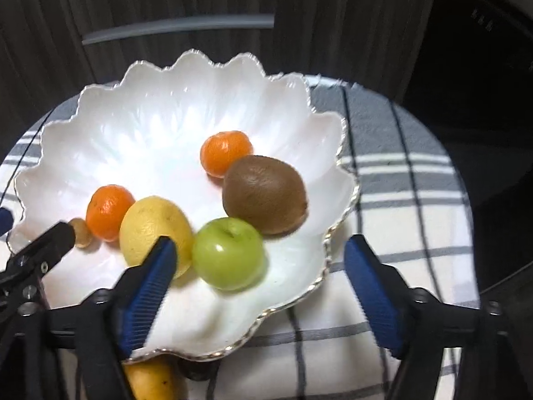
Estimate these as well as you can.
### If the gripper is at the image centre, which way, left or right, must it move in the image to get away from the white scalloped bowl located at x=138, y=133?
Right

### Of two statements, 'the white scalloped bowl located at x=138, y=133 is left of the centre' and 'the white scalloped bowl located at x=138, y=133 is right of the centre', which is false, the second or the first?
The second

